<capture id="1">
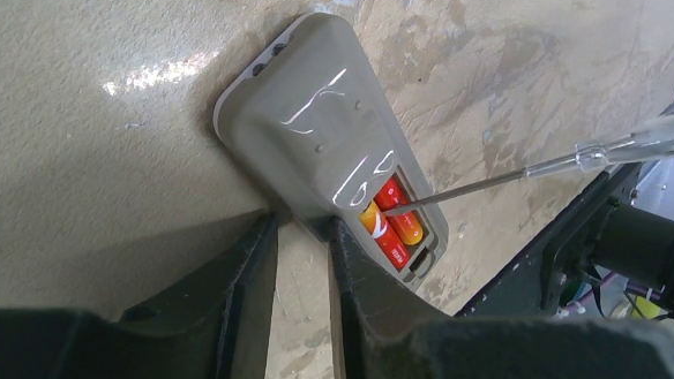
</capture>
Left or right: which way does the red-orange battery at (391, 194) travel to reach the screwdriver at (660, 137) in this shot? right
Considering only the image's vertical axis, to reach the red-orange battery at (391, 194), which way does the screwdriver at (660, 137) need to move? down
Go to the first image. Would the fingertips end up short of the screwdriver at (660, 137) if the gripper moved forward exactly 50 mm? no
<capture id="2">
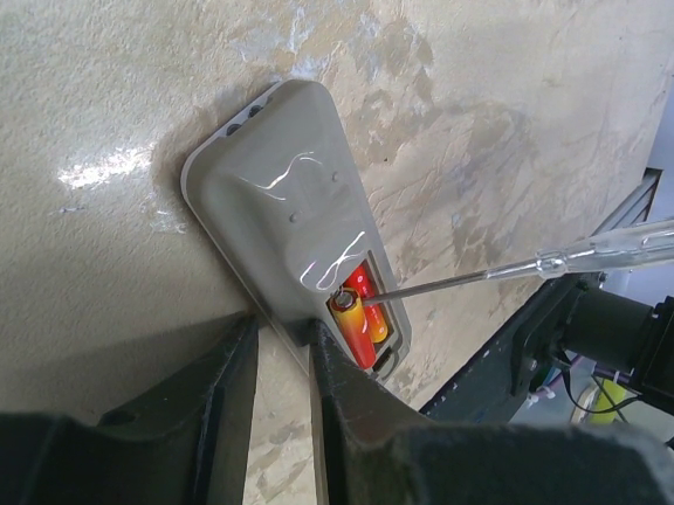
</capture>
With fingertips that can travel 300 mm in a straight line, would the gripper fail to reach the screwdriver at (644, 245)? no
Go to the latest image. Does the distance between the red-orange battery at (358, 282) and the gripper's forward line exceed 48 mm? no
